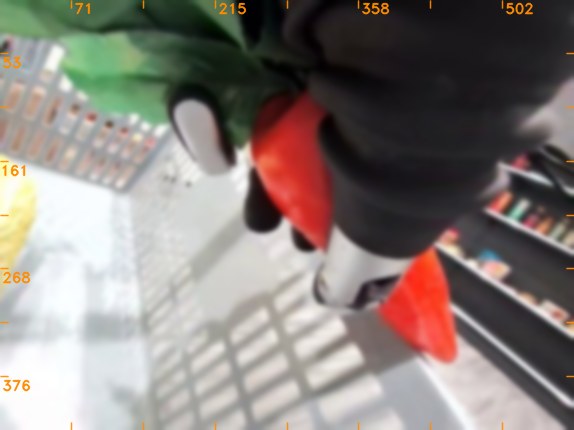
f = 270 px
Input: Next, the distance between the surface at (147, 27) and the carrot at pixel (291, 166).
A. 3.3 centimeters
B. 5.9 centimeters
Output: B
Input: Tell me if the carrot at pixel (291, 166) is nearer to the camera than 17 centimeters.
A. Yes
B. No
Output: A
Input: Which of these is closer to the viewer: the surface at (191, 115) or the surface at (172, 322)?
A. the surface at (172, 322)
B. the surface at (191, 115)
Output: B
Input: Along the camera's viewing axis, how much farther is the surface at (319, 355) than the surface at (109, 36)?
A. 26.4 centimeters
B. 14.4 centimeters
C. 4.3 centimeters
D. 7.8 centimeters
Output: D
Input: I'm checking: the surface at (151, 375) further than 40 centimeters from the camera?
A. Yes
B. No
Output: B
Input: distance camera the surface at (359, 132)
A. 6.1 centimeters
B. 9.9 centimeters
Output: A
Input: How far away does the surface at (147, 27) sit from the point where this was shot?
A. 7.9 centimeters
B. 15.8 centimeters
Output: A
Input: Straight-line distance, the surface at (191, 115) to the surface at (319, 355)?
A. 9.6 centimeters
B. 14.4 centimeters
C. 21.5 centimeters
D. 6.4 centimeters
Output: B
